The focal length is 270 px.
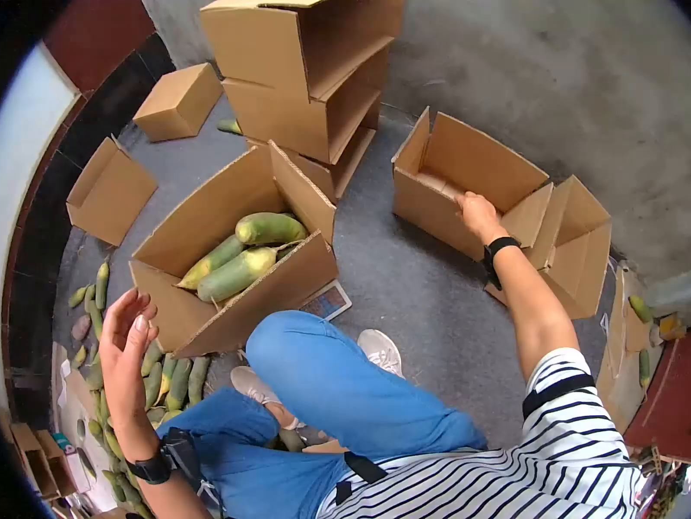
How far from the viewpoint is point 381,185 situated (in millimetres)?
809

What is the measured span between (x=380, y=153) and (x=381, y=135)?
7.8 cm

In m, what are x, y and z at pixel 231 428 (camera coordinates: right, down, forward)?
(-0.218, 0.302, 0.382)

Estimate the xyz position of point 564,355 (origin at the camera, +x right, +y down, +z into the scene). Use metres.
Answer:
(0.225, 0.100, 0.193)

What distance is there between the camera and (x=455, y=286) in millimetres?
724

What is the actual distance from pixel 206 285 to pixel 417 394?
0.429 m

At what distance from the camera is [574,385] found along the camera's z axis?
0.163 metres

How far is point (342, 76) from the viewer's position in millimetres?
433

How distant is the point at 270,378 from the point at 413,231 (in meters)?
0.604

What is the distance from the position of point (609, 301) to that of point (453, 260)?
28.01 inches

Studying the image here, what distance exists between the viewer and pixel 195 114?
2.977 feet

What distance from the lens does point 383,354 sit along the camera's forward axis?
0.634 m

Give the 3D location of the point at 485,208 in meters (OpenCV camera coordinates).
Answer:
(0.256, -0.097, 0.438)

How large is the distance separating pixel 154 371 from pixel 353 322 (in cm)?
66.0

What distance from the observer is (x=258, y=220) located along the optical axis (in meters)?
0.478

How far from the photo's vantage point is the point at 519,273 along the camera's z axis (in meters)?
0.312

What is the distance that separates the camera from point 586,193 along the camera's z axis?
1.602 feet
